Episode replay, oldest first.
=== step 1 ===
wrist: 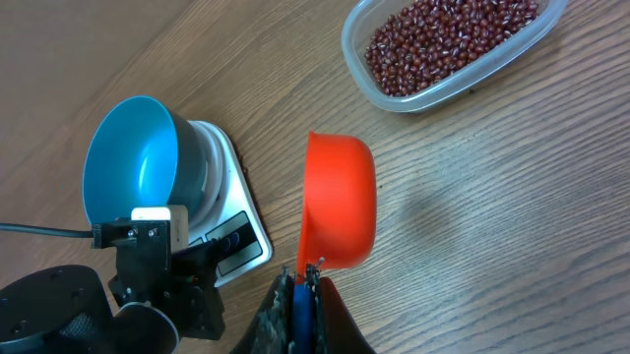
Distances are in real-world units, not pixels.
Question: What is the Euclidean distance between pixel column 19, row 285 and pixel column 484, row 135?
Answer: 35.8 cm

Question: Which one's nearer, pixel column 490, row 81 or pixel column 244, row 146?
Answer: pixel column 490, row 81

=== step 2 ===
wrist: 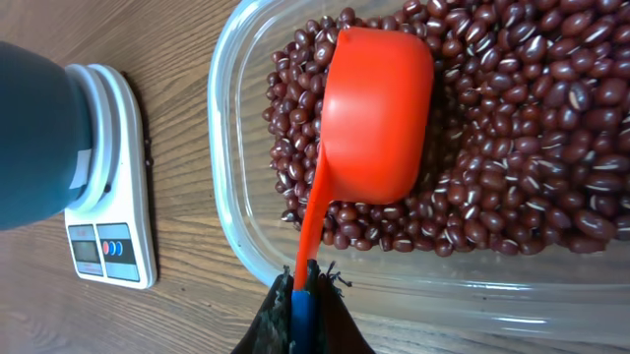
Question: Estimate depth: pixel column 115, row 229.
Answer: 29.4 cm

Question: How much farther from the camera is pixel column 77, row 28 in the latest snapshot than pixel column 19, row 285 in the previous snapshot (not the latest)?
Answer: 20.3 cm

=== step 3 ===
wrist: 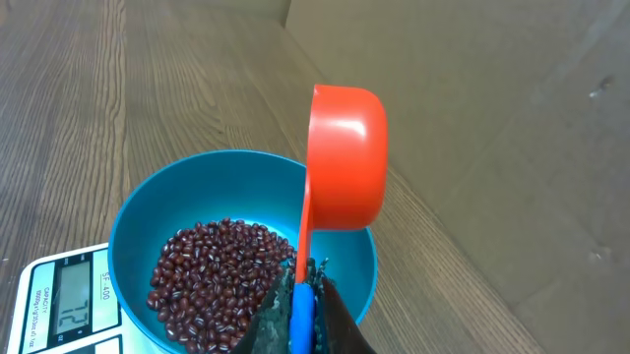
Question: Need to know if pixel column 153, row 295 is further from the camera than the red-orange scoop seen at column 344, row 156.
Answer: yes

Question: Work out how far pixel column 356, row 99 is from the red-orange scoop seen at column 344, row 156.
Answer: 2.4 cm

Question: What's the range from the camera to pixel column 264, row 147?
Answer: 45.0 cm

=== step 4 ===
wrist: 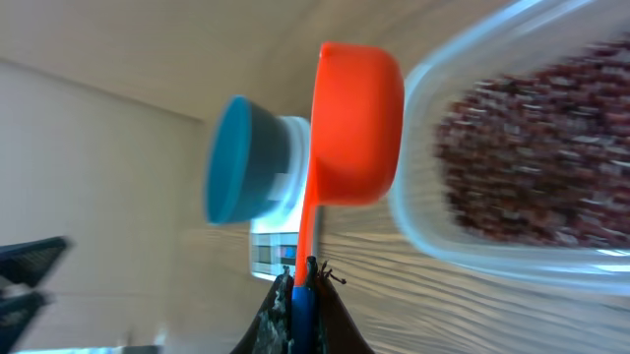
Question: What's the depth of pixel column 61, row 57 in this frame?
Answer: 78.5 cm

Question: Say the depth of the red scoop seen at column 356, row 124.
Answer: 9.9 cm

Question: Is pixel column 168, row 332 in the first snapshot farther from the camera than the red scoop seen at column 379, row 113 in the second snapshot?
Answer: yes

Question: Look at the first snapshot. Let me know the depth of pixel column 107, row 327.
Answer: 19.1 cm

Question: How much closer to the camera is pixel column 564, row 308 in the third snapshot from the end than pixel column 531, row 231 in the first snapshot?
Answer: 13.4 cm

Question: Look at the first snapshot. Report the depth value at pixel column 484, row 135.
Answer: 28.8 cm

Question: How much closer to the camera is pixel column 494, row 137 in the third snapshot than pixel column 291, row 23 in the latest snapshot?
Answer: 21.9 cm

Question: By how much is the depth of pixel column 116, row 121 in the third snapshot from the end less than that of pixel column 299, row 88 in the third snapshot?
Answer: 34.3 cm

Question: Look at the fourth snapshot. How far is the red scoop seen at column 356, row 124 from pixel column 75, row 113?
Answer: 112.5 cm

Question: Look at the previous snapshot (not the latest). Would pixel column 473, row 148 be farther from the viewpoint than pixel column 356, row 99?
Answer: yes

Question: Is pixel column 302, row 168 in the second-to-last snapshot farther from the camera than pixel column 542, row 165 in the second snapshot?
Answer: yes

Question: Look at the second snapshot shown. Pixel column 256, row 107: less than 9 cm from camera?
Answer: no

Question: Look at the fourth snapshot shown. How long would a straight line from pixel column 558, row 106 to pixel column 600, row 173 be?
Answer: 3.6 cm

